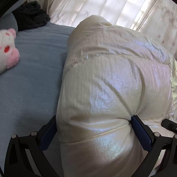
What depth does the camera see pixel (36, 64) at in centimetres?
23.7

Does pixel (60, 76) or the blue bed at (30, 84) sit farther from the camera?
pixel (60, 76)

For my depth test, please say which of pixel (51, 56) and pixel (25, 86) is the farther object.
pixel (51, 56)

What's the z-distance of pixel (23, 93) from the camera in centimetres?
16.8

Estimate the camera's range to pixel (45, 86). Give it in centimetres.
20.1

